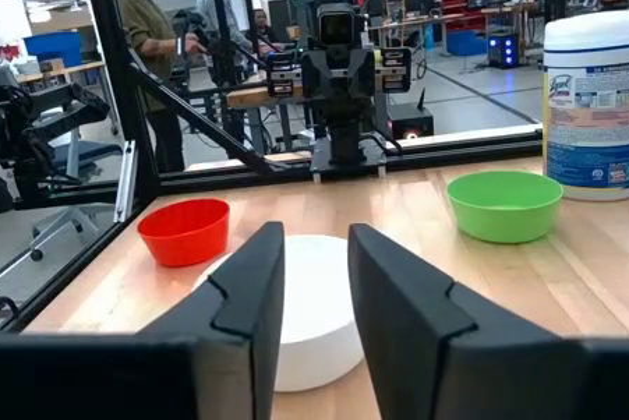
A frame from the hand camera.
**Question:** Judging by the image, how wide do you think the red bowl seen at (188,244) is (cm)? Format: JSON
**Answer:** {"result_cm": 10.1}

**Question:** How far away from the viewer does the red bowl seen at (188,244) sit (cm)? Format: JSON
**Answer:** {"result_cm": 53.6}

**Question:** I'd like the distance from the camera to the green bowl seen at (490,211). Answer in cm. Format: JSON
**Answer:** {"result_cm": 47.3}

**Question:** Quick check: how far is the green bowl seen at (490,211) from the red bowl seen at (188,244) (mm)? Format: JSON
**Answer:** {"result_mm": 337}

